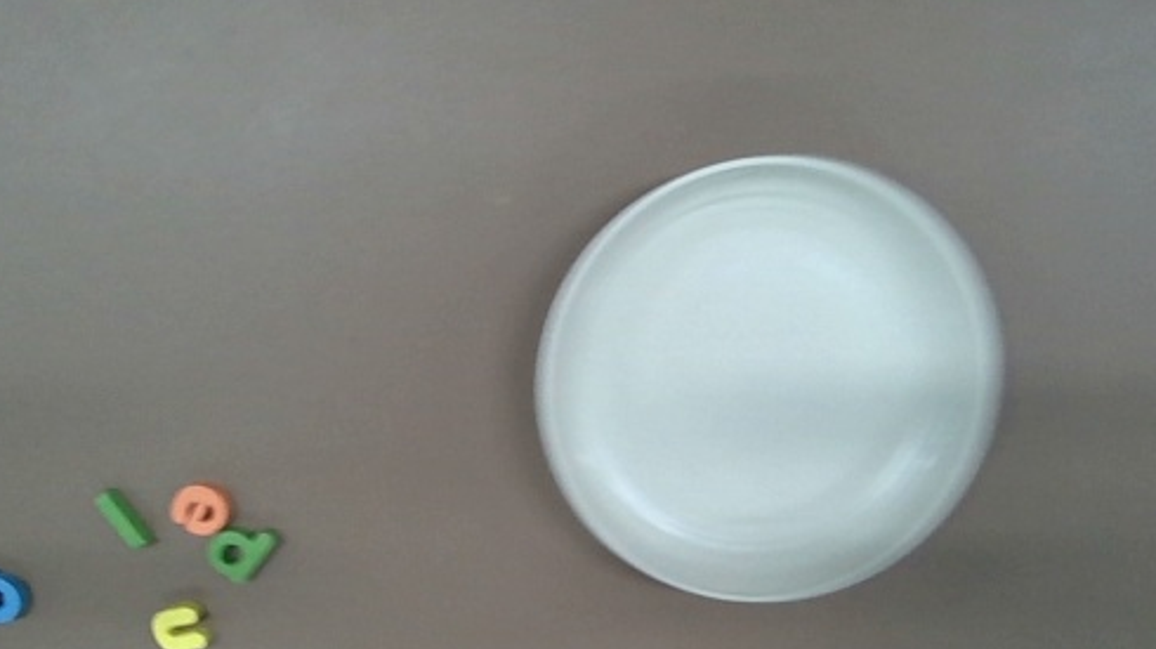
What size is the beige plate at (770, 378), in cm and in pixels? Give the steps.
Actual size ≈ 20.7 cm
Opposite edges: (534, 379), (1003, 379)
Size in the image = 1003 − 534 = 469 px
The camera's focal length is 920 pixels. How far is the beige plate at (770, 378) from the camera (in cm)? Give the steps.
Depth = focal length × actual size / size in the image = 920 × 20.7 / 469 = 40.6 cm
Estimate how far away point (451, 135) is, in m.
0.402
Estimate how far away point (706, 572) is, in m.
0.434
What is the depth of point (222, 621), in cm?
46.4
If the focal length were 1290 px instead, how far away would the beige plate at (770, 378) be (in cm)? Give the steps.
Depth = focal length × actual size / size in the image = 1290 × 20.7 / 469 = 56.9 cm
